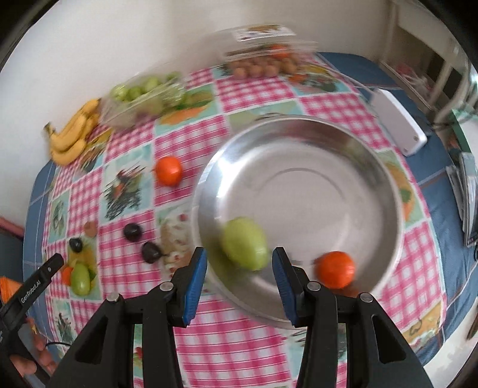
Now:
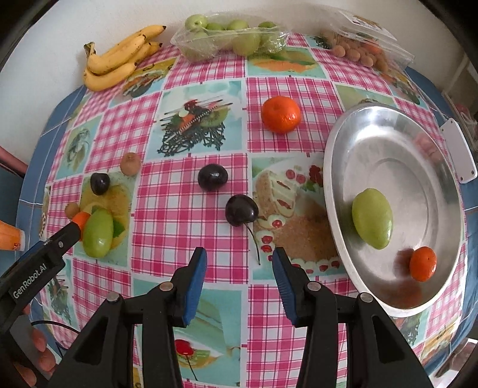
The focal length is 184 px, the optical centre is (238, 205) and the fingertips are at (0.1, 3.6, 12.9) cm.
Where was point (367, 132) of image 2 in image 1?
[249, 155]
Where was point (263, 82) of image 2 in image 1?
[166, 139]
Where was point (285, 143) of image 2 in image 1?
[179, 192]
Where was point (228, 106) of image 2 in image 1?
[142, 171]
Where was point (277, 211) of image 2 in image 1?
[176, 248]
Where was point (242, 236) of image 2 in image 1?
[157, 270]
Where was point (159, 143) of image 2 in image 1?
[105, 210]
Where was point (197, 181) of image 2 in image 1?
[124, 237]
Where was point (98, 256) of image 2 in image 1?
[83, 295]
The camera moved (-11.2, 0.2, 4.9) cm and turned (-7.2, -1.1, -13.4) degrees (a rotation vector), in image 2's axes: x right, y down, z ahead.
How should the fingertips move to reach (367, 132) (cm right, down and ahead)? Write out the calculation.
In image 1: (249, 155)
Lens distortion: too large to triangulate
Depth by eye ≈ 16.1 cm
Right of the camera ≈ 15.0 cm
Down from the camera ≈ -8.4 cm
Offset = (right, down, depth) − fingertips = (15.0, -8.4, 16.1) − (0.1, 3.6, 12.9) = (14.9, -12.0, 3.2) cm
If I closed now, would that point be between the fingertips? no
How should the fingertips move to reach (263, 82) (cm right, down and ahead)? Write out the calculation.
In image 1: (166, 139)
Lens distortion: too large to triangulate
Depth by eye ≈ 20.0 cm
Right of the camera ≈ 3.3 cm
Down from the camera ≈ -16.0 cm
Offset = (right, down, depth) − fingertips = (3.3, -16.0, 20.0) − (0.1, 3.6, 12.9) = (3.2, -19.6, 7.1) cm
If I closed now, would that point be between the fingertips? no
